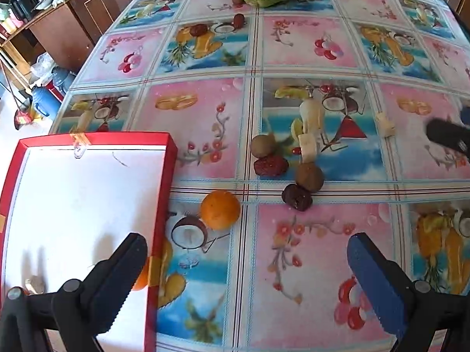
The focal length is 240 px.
**In the camera's frame, what displacement brings the orange at (221,210) to where the red box at (167,184) is? Give left/right, up/down and forward/back. Give it in cm.**
5.1 to the left; 1.7 up; 2.8 forward

**is the orange at (221,210) too wide for a gripper opening of 1.5 cm? Reply YES or NO.**
YES

